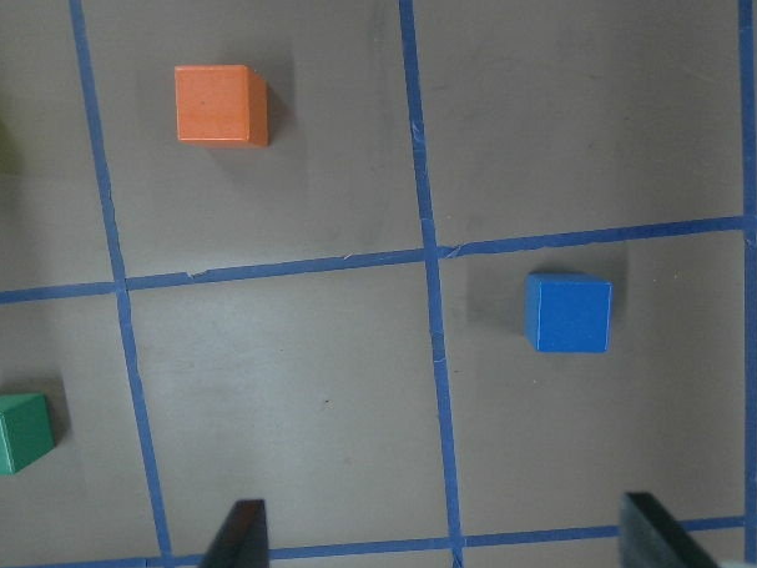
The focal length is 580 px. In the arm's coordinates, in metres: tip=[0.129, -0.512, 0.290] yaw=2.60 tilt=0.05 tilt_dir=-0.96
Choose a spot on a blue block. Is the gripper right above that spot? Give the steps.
Blue block: pixel (566, 306)
Where the gripper would land: (431, 339)
Offset right in the picture ≈ 0.091 m
Offset up in the picture ≈ 0.030 m
Picture right, in the arm's axes = (cos(yaw), sin(yaw)) = (cos(2.60), sin(2.60)) = (-0.857, 0.516)
Picture up, in the arm's axes = (-sin(yaw), cos(yaw)) = (-0.516, -0.857)
Move = offset right × picture right + offset up × picture up = 0.091 × (-0.857, 0.516) + 0.030 × (-0.516, -0.857) = (-0.093, 0.021) m
New position = tip + move = (0.129, -0.512) + (-0.093, 0.021) = (0.036, -0.491) m
Length of the move = √((-0.093)² + 0.021²) = 0.095 m
Lined up (within 0.02 m)? 0.095 ≥ 0.02, so no
